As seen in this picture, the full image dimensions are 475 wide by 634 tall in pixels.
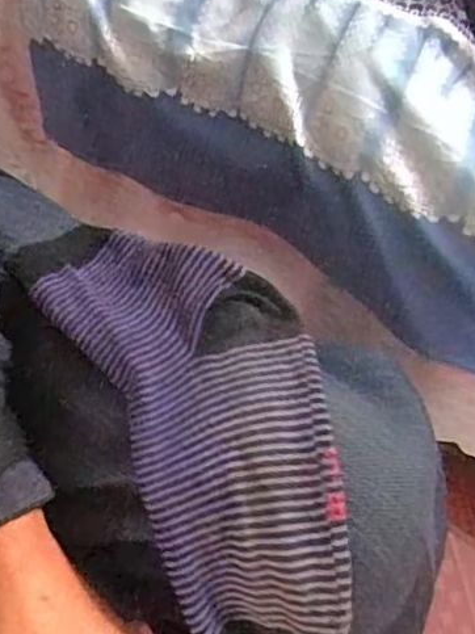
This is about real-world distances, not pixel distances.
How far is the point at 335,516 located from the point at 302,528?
0.01 metres

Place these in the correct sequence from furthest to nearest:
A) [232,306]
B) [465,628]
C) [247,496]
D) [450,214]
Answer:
[465,628]
[450,214]
[232,306]
[247,496]

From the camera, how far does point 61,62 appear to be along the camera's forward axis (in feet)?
2.19

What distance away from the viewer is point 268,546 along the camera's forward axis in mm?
305

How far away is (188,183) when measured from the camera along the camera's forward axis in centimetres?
68.8

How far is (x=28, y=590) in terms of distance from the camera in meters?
0.29

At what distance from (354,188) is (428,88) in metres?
0.10

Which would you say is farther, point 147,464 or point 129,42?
point 129,42

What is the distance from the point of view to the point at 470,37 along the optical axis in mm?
572

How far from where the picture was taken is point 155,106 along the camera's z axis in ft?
2.12

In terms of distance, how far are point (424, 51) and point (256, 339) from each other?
350 millimetres

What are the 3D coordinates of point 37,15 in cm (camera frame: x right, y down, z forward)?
(-18.1, -27.3, 64.6)

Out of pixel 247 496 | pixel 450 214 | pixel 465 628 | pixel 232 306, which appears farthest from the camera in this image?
pixel 465 628

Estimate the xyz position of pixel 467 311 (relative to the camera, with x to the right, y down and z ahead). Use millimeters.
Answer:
(181, -5, 596)

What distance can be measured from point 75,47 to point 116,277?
1.235 feet

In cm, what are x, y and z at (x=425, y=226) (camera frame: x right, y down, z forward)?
(14.6, -7.1, 58.2)

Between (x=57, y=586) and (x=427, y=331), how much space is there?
0.41 m

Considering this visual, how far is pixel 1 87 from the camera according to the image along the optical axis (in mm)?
759

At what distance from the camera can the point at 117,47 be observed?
0.62 m

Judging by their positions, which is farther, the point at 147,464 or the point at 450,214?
the point at 450,214

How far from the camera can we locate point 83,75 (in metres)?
0.66

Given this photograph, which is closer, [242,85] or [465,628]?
[242,85]

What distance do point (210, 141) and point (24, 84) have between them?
0.724 feet
